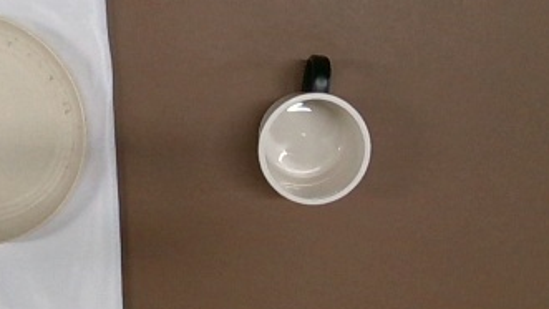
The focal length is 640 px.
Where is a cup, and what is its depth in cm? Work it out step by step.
Pixel: (312, 132)
Opposite edges: (261, 164), (355, 110)
Apparent span = √((355 − 261)² + (164 − 110)²) = 108 px
Actual span ≈ 10.1 cm
Depth = focal length × actual span / apparent span = 640 × 10.1 / 108 = 59.9 cm
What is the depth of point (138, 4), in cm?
61.9
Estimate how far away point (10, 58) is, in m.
0.623
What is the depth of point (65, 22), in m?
0.619
